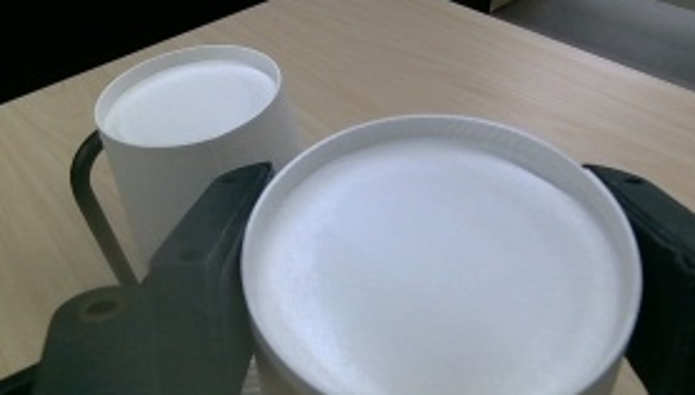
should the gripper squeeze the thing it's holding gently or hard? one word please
gently
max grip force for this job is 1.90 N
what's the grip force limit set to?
1.90 N
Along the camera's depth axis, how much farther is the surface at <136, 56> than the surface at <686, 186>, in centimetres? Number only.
17.9
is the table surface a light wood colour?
yes, light wood
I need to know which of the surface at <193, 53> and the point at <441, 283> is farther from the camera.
surface at <193, 53>
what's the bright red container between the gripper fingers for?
the container between the fingers is white, not red, and its use isn't clear from the photo.
